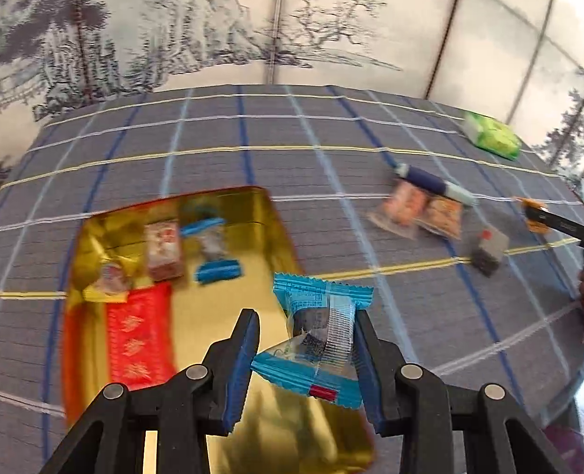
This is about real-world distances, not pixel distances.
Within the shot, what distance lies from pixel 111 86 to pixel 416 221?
76.4cm

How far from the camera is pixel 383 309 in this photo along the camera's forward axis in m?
0.241

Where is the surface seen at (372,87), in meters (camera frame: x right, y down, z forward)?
(0.234, -0.446, 0.747)

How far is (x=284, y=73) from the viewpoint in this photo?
68.8 centimetres

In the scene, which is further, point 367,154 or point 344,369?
point 367,154

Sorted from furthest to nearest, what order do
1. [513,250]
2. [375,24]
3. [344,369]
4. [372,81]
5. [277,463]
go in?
[372,81] → [375,24] → [513,250] → [277,463] → [344,369]

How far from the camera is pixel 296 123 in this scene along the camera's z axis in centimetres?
45.6

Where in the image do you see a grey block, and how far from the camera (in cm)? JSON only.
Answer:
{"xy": [489, 249], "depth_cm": 27.0}

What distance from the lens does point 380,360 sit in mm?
78

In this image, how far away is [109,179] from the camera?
324mm

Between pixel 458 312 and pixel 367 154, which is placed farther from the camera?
pixel 367 154

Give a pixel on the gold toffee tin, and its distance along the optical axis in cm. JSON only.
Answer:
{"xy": [232, 450], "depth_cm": 15.4}

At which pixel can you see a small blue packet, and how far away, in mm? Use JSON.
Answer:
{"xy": [214, 249], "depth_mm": 241}

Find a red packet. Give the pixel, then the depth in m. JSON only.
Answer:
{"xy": [139, 338], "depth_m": 0.185}

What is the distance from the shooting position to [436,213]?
0.985 feet

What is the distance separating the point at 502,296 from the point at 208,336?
0.309 m

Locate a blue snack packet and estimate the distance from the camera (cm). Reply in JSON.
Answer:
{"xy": [316, 343], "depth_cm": 10.0}

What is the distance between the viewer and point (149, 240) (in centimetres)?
23.3

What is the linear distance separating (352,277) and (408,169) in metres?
0.181

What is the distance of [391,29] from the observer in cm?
61.4

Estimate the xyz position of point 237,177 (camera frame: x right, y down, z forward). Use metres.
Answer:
(-0.067, -0.073, 0.343)

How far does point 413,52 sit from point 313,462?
93.8cm
